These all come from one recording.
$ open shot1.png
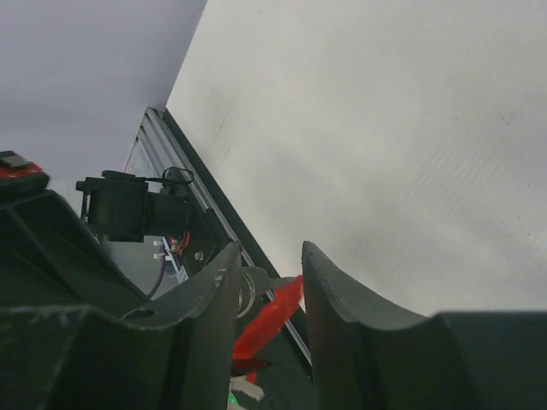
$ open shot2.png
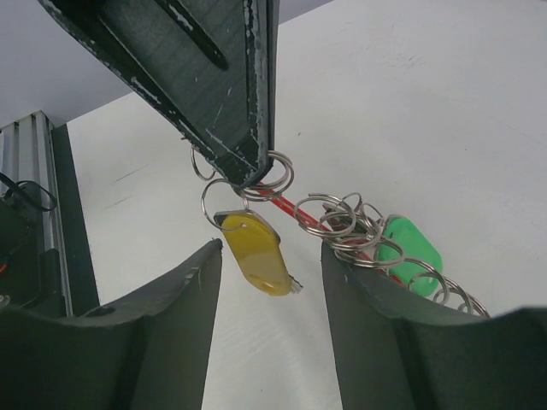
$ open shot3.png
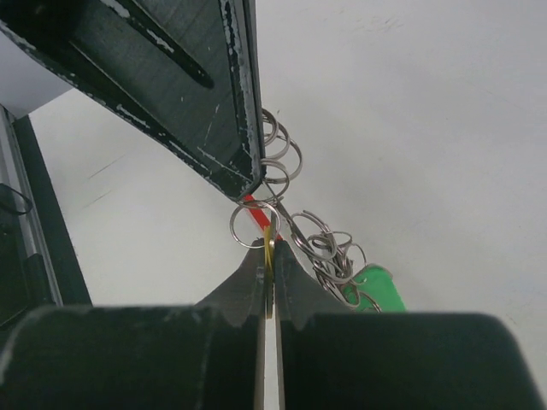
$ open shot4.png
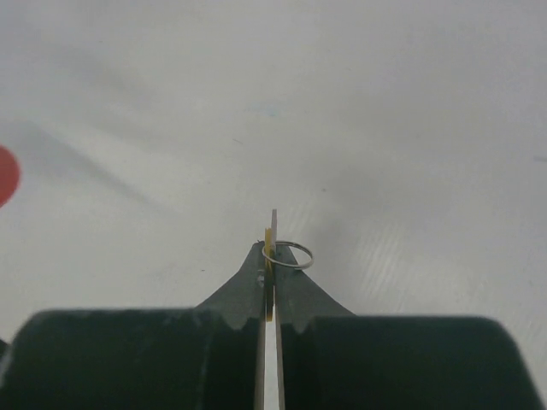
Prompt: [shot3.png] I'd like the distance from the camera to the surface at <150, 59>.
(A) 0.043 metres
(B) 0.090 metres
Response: B

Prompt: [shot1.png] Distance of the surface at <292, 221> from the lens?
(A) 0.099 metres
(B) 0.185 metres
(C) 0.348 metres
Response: C

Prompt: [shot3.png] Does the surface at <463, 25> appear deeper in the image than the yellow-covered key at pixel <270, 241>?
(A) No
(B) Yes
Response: B

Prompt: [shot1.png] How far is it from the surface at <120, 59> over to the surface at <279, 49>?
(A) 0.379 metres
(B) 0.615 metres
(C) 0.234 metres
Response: A

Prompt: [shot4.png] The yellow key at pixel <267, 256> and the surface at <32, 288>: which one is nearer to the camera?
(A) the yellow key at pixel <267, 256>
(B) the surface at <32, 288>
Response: A

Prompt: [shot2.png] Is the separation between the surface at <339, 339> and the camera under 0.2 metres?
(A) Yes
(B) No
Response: A

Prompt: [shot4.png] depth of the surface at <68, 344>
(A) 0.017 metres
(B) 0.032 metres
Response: B

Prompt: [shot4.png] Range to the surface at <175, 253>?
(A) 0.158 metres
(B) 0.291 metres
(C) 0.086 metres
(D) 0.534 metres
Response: B

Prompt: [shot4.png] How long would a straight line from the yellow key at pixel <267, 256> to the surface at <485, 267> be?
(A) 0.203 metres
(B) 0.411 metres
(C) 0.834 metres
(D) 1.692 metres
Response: A

